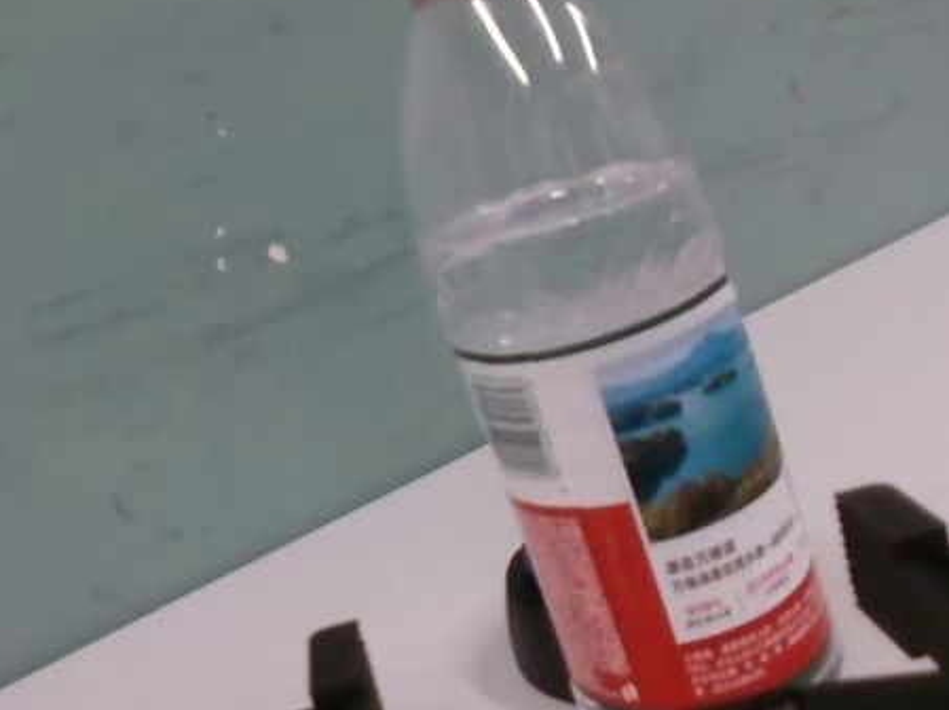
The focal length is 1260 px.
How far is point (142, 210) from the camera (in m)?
0.535
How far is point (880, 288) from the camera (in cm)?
64.1
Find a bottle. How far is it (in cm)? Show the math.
Pixel: (588, 301)
Edges: (445, 330), (721, 243)
Apparent size = √((721 − 445)² + (330 − 243)²) = 289 px
Real size ≈ 6.2 cm
Distance from the camera = focal length × real size / apparent size = 1260 × 6.2 / 289 = 27.0 cm
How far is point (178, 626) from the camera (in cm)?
52.8
